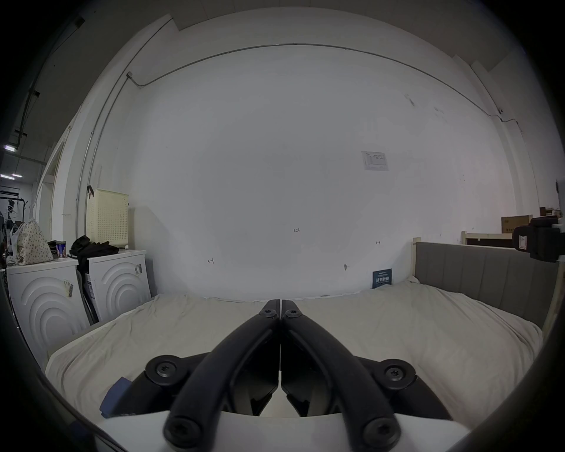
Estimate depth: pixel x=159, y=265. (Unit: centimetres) 117.5 centimetres or so.
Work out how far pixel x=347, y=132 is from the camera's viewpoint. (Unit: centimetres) Close to 114.8 centimetres.
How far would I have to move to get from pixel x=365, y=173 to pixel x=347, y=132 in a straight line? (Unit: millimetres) 370 millimetres or so.
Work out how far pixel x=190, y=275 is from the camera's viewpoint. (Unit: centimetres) 115.8 centimetres from the camera.
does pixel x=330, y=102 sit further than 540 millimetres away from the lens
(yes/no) yes
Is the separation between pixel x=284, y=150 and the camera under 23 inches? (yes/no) no
